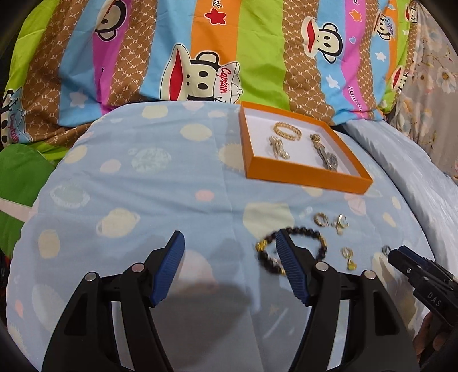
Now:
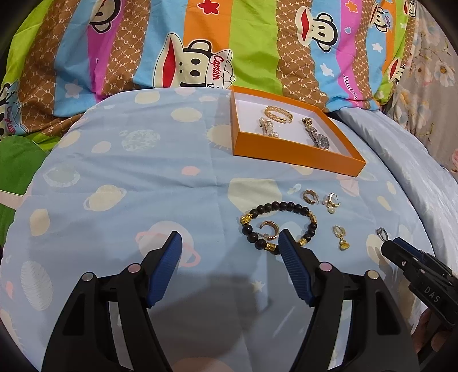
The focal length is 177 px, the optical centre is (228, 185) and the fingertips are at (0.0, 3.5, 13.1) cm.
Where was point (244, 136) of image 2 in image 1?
[258, 160]
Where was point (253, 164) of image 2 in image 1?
[265, 187]
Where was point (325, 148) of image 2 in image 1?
[334, 168]
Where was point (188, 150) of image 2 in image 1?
[201, 173]
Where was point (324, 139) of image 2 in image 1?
[332, 158]
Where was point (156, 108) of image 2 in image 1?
[165, 125]
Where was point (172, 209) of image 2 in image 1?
[188, 236]
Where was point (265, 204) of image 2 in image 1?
[279, 230]
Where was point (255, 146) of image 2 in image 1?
[268, 169]
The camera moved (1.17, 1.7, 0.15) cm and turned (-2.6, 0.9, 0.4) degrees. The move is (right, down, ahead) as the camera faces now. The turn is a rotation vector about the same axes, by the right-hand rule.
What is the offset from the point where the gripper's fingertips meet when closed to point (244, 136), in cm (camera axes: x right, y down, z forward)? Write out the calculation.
In image 1: (258, 160)
Lens distortion: too large to triangulate
Depth by eye ≈ 18.6 cm
Right of the camera ≈ 1.6 cm
Down from the camera ≈ -5.4 cm
Offset = (right, down, depth) − fingertips = (1.6, -5.4, 18.6) − (0.0, 3.5, 13.1) = (1.6, -8.9, 5.5) cm
Would the fingertips close on that exact spot? no
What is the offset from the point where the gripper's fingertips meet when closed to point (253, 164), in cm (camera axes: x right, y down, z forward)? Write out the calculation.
In image 1: (265, 187)
Lens distortion: small
Without the rotation = (265, 187) rotated by (2.6, -0.9, -0.4) degrees = (262, 179)
Shift in y = 179 − 164 = 15 px
Pixels from centre = 179 − 185 = -6 px
Depth = (focal length × move down − pixels from centre × move ahead) / shift = (177 × 1.7 − (-6) × 0.15) / 15 = (300.9 − (-0.9)) / 15 = 301.8 / 15 = 20.1 cm
Right of the camera = (x − centre x) × depth / focal length = (253 − 228) × 20.1 / 177 = 2.8 cm
Down from the camera = (y − centre y) × depth / focal length = (164 − 185) × 20.1 / 177 = -2.4 cm
Offset = (right, down, depth) − fingertips = (2.8, -2.4, 20.1) − (0.0, 3.5, 13.1) = (2.8, -5.9, 7.0) cm
Would the fingertips close on that exact spot? no
